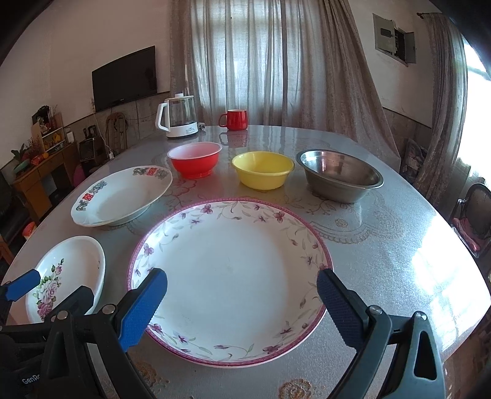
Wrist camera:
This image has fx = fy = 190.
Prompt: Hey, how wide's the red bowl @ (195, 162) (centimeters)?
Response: I'd say 9.4 cm.

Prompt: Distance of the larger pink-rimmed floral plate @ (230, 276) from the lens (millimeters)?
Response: Roughly 187 mm from the viewpoint.

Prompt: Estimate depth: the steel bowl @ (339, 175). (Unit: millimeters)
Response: 349 mm, roughly.

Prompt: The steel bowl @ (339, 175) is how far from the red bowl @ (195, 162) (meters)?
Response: 0.289 m or so.

